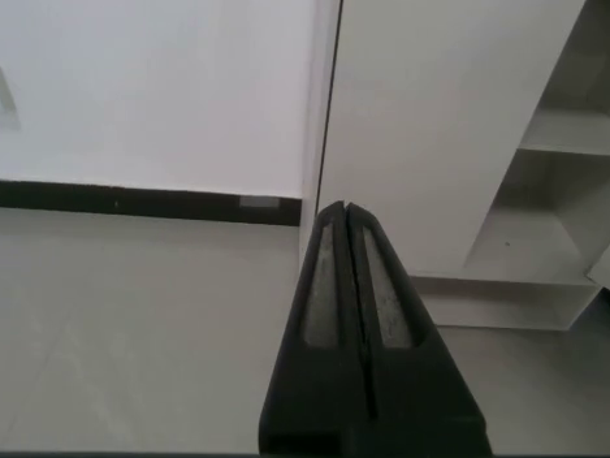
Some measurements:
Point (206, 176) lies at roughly 0.882 metres from the camera.
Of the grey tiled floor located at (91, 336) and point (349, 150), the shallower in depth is point (349, 150).
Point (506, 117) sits 0.524 metres from the camera.
